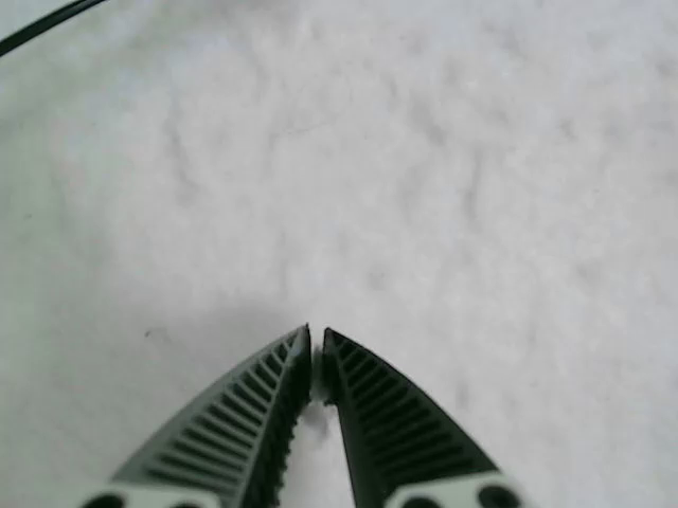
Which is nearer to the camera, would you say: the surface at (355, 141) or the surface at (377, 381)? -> the surface at (377, 381)
